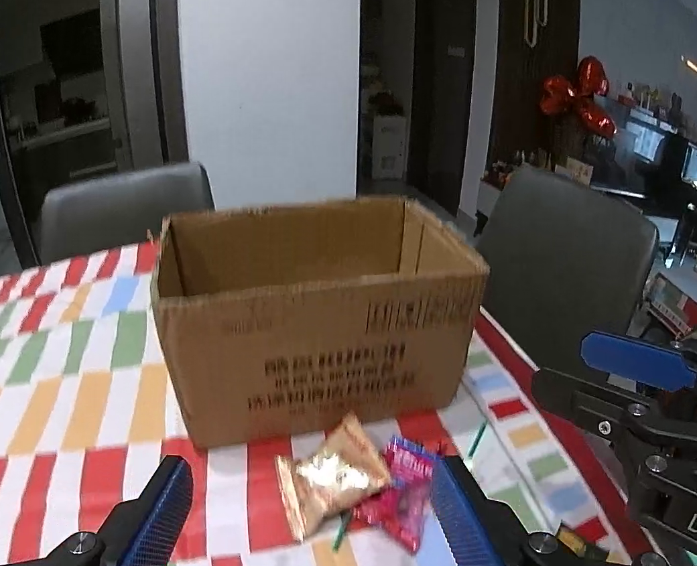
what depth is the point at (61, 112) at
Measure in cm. 276.2 centimeters
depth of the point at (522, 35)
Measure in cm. 204.2 centimeters
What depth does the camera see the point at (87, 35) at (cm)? 245.7 centimeters
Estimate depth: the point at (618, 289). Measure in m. 0.626 meters
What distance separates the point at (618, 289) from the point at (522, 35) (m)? 2.180 meters
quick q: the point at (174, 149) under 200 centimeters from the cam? Yes
